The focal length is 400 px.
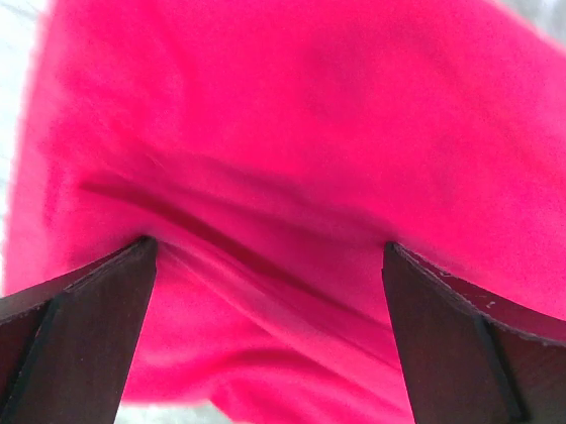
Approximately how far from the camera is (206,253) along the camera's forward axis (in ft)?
0.509

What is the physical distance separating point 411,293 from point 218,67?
9.3 cm

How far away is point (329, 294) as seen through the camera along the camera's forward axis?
0.555ft

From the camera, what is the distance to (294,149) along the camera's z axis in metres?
0.140

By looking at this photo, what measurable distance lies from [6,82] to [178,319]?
4.28 inches

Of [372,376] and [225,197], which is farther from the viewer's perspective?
[372,376]

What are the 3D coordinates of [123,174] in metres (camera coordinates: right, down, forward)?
(-0.058, -0.014, 0.143)

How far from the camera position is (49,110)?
0.429 ft

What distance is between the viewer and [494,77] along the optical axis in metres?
0.130

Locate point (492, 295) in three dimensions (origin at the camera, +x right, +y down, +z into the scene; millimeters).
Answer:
(50, 20, 94)

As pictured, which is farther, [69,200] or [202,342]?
[202,342]

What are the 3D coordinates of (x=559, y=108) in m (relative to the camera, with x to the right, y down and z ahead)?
(0.097, -0.036, 0.136)

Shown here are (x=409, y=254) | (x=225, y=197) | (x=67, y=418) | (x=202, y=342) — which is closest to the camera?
(x=67, y=418)

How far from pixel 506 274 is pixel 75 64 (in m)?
0.181

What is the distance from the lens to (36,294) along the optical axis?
9.1 centimetres

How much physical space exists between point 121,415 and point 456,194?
0.190 metres

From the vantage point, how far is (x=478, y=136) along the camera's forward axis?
0.139m

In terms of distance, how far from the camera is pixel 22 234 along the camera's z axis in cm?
15.3

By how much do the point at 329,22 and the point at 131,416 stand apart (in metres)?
0.202

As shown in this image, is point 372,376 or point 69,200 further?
point 372,376

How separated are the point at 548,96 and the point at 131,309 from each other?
15.8cm

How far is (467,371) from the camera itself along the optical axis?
0.080 m

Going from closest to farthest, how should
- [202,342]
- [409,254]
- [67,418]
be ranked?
[67,418]
[409,254]
[202,342]
